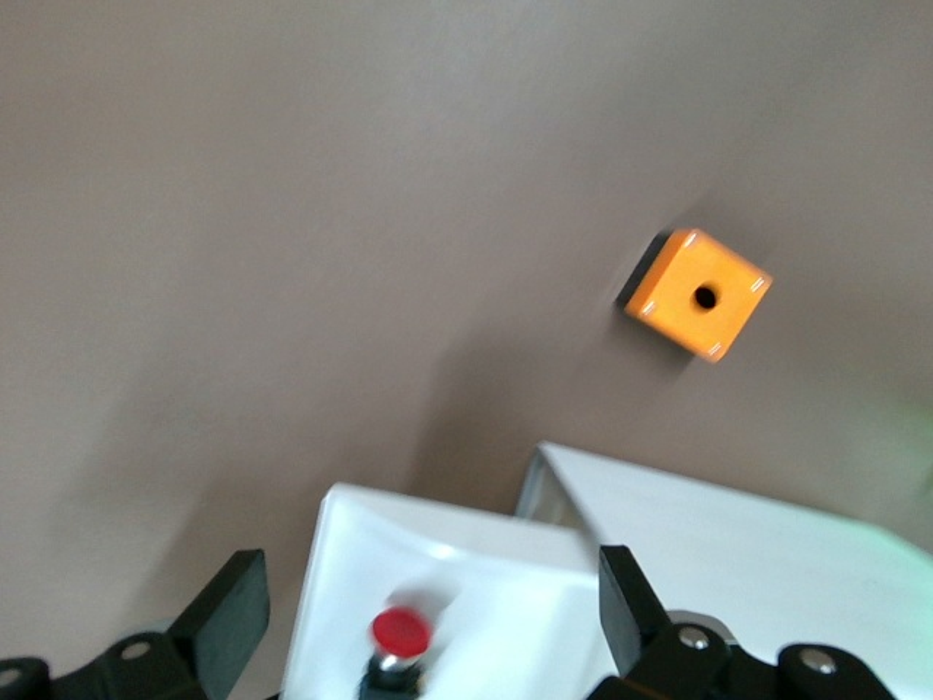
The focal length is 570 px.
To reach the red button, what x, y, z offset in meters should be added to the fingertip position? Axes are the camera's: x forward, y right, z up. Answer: (0.177, -0.031, -0.109)
